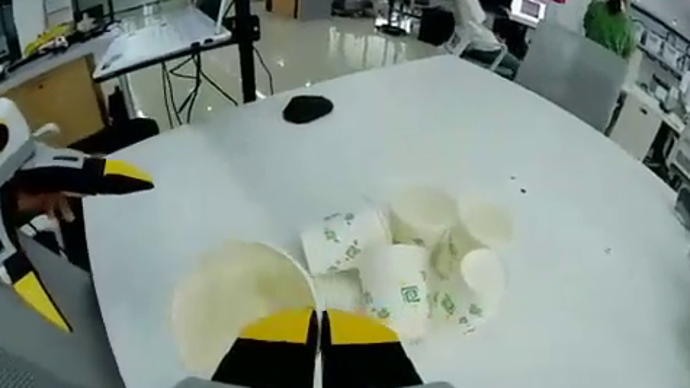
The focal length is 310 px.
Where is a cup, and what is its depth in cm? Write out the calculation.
Location: (336, 241)
Opposite edges: (303, 251), (387, 227)
Span in the image = sqrt((387 - 303)^2 + (251 - 227)^2) = 87 px
Real span ≈ 8.4 cm
Depth = focal length * real span / span in the image = 310 * 8.4 / 87 = 29.9 cm
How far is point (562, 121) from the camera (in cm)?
68.5
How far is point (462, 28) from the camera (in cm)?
189.3
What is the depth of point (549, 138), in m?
0.590
